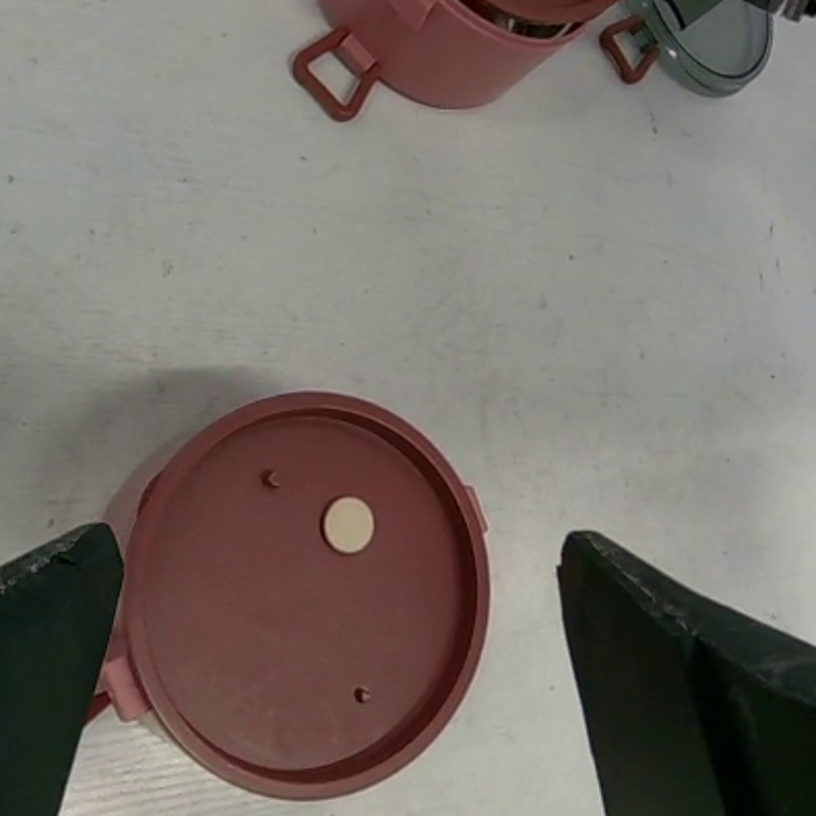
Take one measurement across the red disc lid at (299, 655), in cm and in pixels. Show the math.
True size ≈ 14.2 cm
Endpoints: (283, 797), (329, 395)
Size in the image = √((329 - 283)² + (797 - 395)²) = 405 px
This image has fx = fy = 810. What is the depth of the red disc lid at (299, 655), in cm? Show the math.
Distance = focal length · true size / size in the image = 810 · 14.2 / 405 = 28.4 cm
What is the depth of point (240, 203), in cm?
37.1
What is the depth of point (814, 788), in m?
0.065
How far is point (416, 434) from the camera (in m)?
0.318
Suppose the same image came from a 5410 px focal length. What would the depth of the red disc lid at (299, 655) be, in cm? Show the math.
Distance = focal length · true size / size in the image = 5410 · 14.2 / 405 = 189.7 cm
